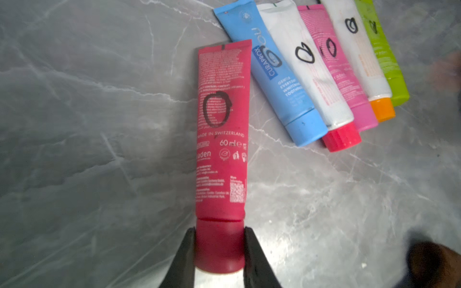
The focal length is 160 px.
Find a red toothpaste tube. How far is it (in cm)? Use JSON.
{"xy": [224, 61], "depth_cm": 11.0}
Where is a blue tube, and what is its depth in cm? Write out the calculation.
Pixel: (239, 16)
Edges: (256, 80), (285, 62)
Size in pixels = √((285 − 256)² + (80 − 62)²) = 34 px
True size ≈ 2.9 cm
Distance = focal length × true size / size in pixels = 160 × 2.9 / 34 = 13.6 cm
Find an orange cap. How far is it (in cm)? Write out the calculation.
Pixel: (381, 105)
Edges: (379, 99), (386, 120)
Size in pixels = √((386 − 379)² + (120 − 99)²) = 22 px
True size ≈ 2.1 cm
Distance = focal length × true size / size in pixels = 160 × 2.1 / 22 = 15.3 cm
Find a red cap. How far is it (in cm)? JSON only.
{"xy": [220, 255], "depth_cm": 8.2}
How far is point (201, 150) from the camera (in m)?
0.099
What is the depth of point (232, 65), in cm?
10.8
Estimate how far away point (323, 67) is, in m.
0.154
